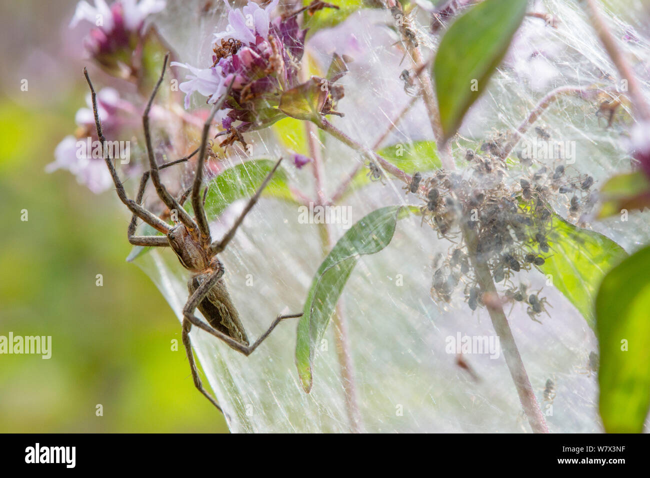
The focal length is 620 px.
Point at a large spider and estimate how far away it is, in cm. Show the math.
Pixel: (190, 243)
Edges: (84, 69), (221, 412)
Apparent size = sqrt((221 - 84)^2 + (412 - 69)^2) = 369 px
Physical size ≈ 4.2 cm
Depth = focal length * physical size / apparent size = 620 * 4.2 / 369 = 7.1 cm
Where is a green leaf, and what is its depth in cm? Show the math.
Pixel: (337, 278)
Edges: (296, 365), (383, 207)
Apparent size = sqrt((383 - 296)^2 + (365 - 207)^2) = 180 px
Physical size ≈ 1.6 cm
Depth = focal length * physical size / apparent size = 620 * 1.6 / 180 = 5.5 cm
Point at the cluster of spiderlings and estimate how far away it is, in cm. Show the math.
Pixel: (497, 222)
Edges: (431, 294), (558, 164)
Apparent size = sqrt((558 - 431)^2 + (294 - 164)^2) = 182 px
Physical size ≈ 1.6 cm
Depth = focal length * physical size / apparent size = 620 * 1.6 / 182 = 5.5 cm
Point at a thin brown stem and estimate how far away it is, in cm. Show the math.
Pixel: (338, 312)
Edges: (310, 122), (357, 432)
Apparent size = sqrt((357 - 310)^2 + (432 - 122)^2) = 314 px
Physical size ≈ 3.5 cm
Depth = focal length * physical size / apparent size = 620 * 3.5 / 314 = 6.9 cm
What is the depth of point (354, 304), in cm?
7.0
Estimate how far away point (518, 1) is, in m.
0.043
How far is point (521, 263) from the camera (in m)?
0.056
